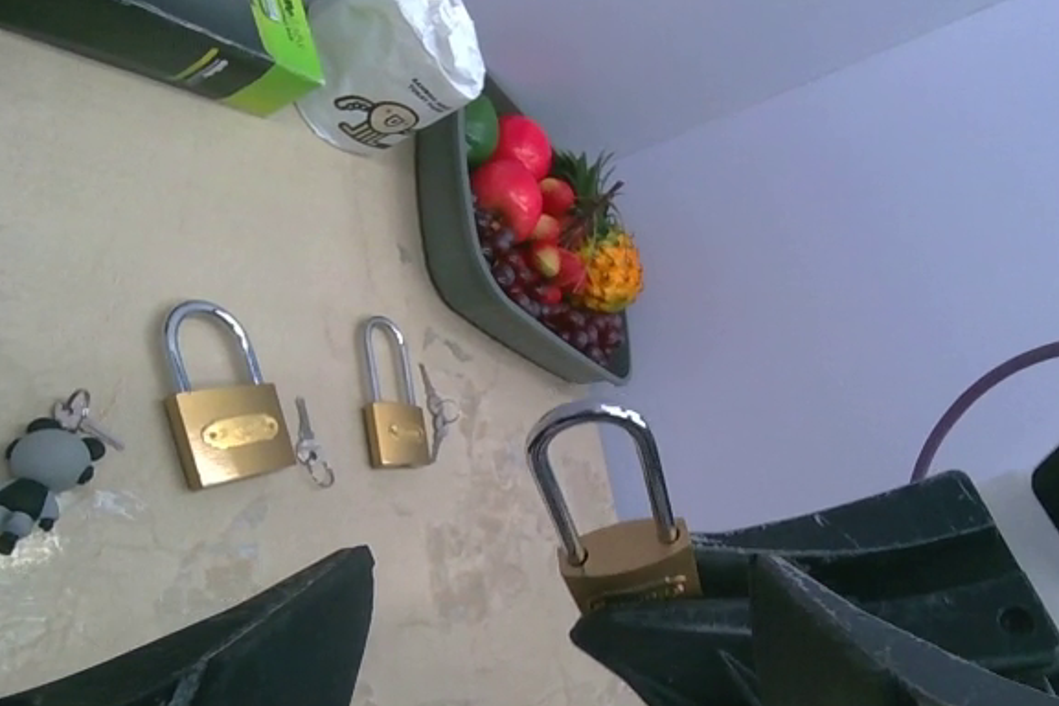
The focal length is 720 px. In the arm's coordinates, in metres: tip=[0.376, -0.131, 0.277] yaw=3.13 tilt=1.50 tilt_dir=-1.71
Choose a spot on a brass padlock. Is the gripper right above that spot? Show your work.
Brass padlock: pixel (394, 425)
Where the gripper would land: left of the picture
Offset right in the picture ≈ 0.188 m
Offset up in the picture ≈ 0.232 m
Picture right, in the arm's axes = (cos(yaw), sin(yaw)) = (cos(3.13), sin(3.13)) = (-1.000, 0.012)
Picture up, in the arm's axes = (-sin(yaw), cos(yaw)) = (-0.012, -1.000)
Move = offset right × picture right + offset up × picture up = 0.188 × (-1.000, 0.012) + 0.232 × (-0.012, -1.000) = (-0.191, -0.230) m
Goal = tip + move = (0.376, -0.131) + (-0.191, -0.230) = (0.185, -0.361) m
Length of the move = √((-0.191)² + (-0.230)²) = 0.299 m
Lined up (within 0.02 m)? 0.299 ≥ 0.02, so no
